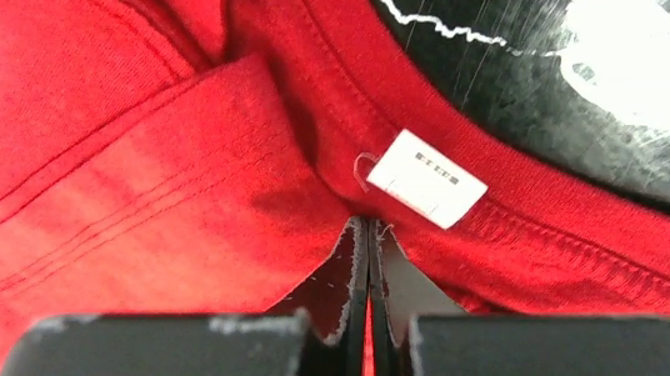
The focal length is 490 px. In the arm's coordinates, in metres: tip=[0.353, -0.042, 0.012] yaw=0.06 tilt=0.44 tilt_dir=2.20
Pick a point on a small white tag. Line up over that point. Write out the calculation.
Small white tag: pixel (414, 174)
Spot straight below the gripper: (368, 231)
Error right in the image ≈ 0.015 m
Error up in the image ≈ 0.026 m
Image right, in the arm's axes = (cos(yaw), sin(yaw)) = (cos(0.06), sin(0.06)) = (0.998, 0.060)
Image up, in the arm's axes = (-sin(yaw), cos(yaw)) = (-0.060, 0.998)
Move = error right * image right + error up * image up = 0.015 * (0.998, 0.060) + 0.026 * (-0.060, 0.998) = (0.013, 0.027) m
Goal = tip + move = (0.353, -0.042) + (0.013, 0.027) = (0.366, -0.015) m
Distance to move = sqrt(0.013^2 + 0.027^2) = 0.030 m
Lined up before moving (within 0.02 m)? 0.030 >= 0.02, so no
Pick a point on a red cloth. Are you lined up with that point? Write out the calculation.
Red cloth: pixel (186, 71)
Spot straight below the gripper: (368, 231)
Error right in the image ≈ -0.045 m
Error up in the image ≈ 0.050 m
Image right, in the arm's axes = (cos(yaw), sin(yaw)) = (cos(0.06), sin(0.06)) = (0.998, 0.060)
Image up, in the arm's axes = (-sin(yaw), cos(yaw)) = (-0.060, 0.998)
Move = error right * image right + error up * image up = -0.045 * (0.998, 0.060) + 0.050 * (-0.060, 0.998) = (-0.048, 0.047) m
Goal = tip + move = (0.353, -0.042) + (-0.048, 0.047) = (0.305, 0.005) m
Distance to move = sqrt((-0.048)^2 + 0.047^2) = 0.067 m
Lined up (within 0.02 m)? 0.067 >= 0.02, so no
